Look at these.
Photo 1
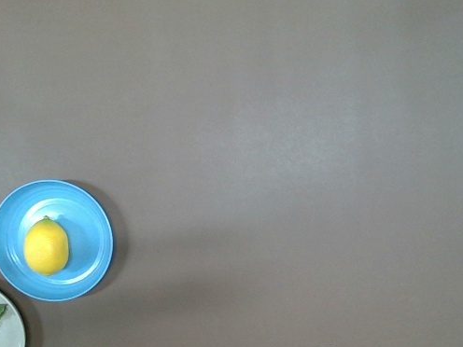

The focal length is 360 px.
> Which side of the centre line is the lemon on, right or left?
left
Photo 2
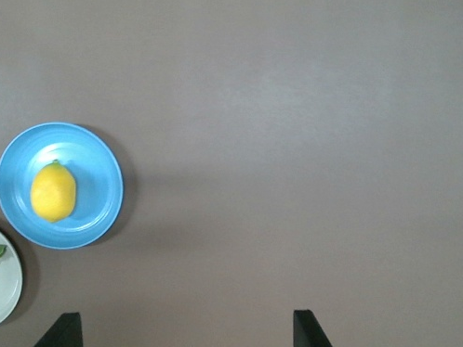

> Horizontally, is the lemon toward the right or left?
left
